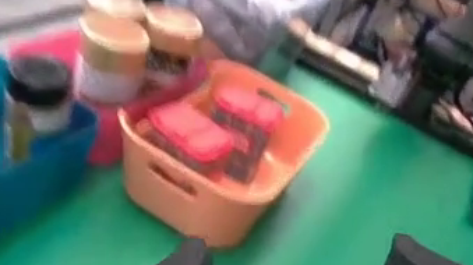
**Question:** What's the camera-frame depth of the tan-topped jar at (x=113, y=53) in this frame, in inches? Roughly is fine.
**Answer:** 15

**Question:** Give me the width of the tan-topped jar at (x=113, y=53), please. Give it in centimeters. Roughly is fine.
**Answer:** 6

